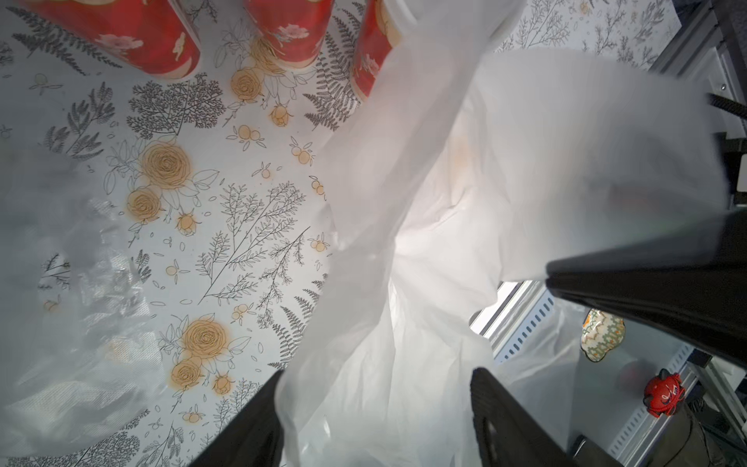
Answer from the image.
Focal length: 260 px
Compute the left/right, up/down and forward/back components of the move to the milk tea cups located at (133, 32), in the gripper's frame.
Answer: Left by 5.8 inches / up by 4.6 inches / forward by 5.2 inches.
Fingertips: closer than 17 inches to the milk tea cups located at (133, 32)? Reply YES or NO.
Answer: YES.
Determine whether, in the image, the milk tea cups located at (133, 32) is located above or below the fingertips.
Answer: Above.
